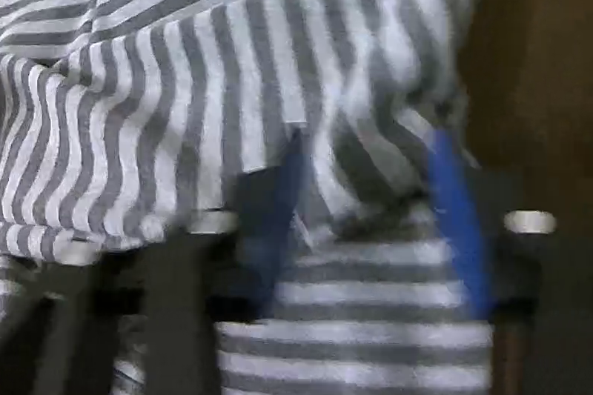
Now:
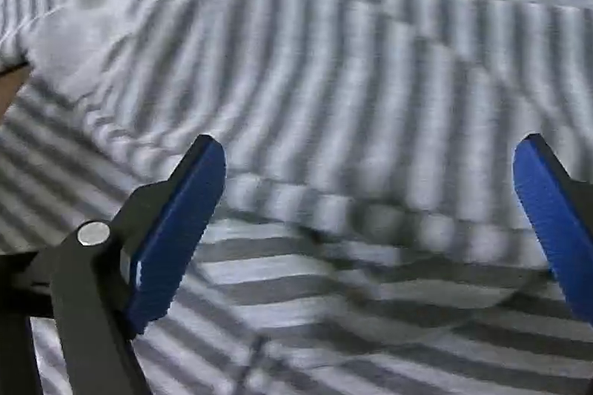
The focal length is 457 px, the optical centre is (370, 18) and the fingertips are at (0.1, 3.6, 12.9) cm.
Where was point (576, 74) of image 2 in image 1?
[217, 73]
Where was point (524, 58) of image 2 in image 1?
[173, 75]
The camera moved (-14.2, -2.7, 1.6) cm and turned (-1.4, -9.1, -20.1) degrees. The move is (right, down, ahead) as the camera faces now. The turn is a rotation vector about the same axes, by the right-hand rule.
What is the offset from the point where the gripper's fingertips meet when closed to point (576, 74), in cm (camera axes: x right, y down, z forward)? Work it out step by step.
Same point in image 1: (217, 73)
Lens distortion: too large to triangulate
Depth ~ 20.2 cm
Right of the camera ~ 9.9 cm
Down from the camera ~ 2.7 cm
From the fingertips = (right, down, depth) - fingertips = (9.9, 2.7, 20.2) - (0.1, 3.6, 12.9) = (9.8, -0.9, 7.3) cm
Between the fingers? no
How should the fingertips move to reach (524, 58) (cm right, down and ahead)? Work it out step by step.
Same point in image 1: (173, 75)
Lens distortion: too large to triangulate
Depth ~ 20.8 cm
Right of the camera ~ 7.3 cm
Down from the camera ~ 1.9 cm
From the fingertips = (right, down, depth) - fingertips = (7.3, 1.9, 20.8) - (0.1, 3.6, 12.9) = (7.2, -1.7, 7.9) cm
Between the fingers? no
